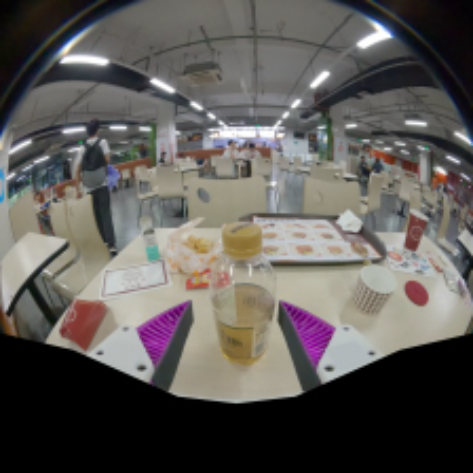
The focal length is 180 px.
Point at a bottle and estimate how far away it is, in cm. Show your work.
Pixel: (246, 303)
Opposite edges: (210, 293), (275, 293)
Size in the image = 275 − 210 = 65 px
Real size ≈ 5.4 cm
Distance = focal length × real size ÷ size in the image = 180 × 5.4 ÷ 65 = 15.0 cm
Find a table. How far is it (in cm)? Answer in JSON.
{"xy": [296, 290], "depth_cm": 31.9}
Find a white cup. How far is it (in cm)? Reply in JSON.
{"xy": [372, 294], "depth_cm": 22.3}
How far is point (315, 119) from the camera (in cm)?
577.8
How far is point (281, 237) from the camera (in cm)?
49.4
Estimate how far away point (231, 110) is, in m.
5.967
